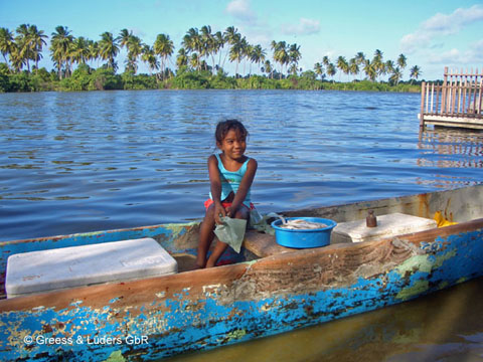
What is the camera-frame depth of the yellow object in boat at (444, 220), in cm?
553.5
